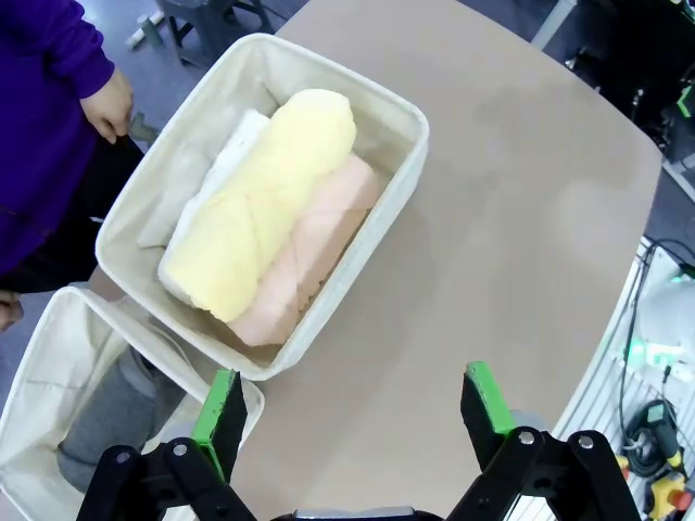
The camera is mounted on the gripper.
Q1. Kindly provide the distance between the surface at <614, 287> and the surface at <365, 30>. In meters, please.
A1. Looks like 0.457 m.

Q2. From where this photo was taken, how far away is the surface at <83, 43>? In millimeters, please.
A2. It's about 389 mm away.

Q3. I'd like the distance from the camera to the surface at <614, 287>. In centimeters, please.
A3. Depth: 39.8 cm.

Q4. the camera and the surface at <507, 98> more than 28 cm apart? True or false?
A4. true

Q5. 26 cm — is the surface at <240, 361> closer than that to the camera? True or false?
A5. false

